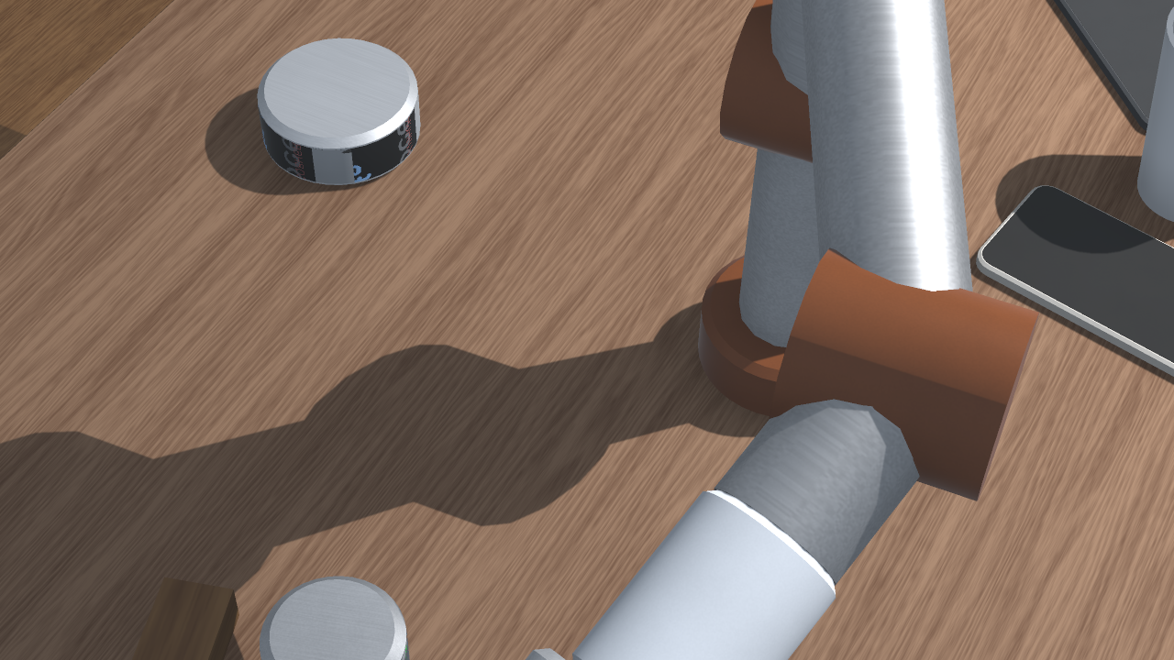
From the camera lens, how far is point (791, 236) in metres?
0.853

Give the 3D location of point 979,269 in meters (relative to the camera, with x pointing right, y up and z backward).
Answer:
(0.202, 0.031, -0.990)

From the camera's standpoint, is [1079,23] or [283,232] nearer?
[283,232]

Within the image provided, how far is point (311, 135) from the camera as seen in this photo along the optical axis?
0.997 m

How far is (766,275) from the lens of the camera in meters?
0.881

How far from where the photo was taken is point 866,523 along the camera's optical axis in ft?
2.005

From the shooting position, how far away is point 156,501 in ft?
2.922

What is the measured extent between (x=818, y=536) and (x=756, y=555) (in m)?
0.021

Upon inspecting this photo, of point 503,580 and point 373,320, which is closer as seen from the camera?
point 503,580

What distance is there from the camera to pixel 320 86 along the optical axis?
102.1 centimetres

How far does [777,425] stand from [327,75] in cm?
48.2

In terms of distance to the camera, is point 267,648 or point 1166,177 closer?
point 267,648

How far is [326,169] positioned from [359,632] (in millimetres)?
373

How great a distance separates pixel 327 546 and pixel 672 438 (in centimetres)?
17.1

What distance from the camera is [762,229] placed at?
2.836 ft

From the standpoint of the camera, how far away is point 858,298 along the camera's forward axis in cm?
61.5

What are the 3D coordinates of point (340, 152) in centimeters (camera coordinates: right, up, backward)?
(-12.8, 9.2, -99.9)
